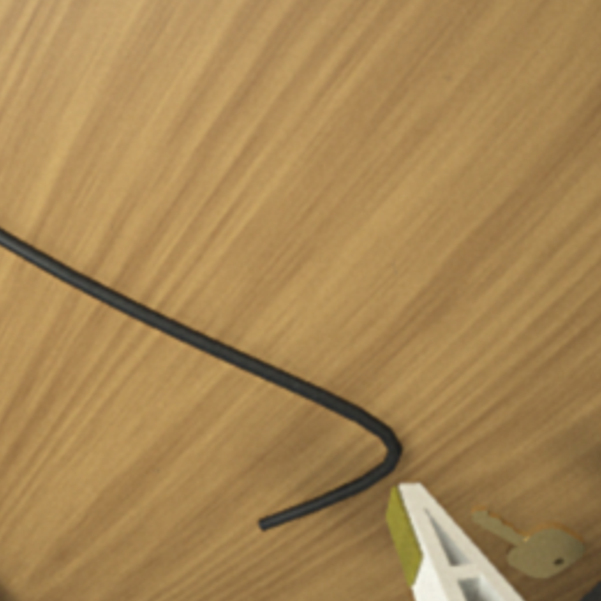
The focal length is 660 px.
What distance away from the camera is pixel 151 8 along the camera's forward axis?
0.14 metres

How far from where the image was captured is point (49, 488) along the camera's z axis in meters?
0.24

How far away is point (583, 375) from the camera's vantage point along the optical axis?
180 millimetres

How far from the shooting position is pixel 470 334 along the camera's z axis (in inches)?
7.02
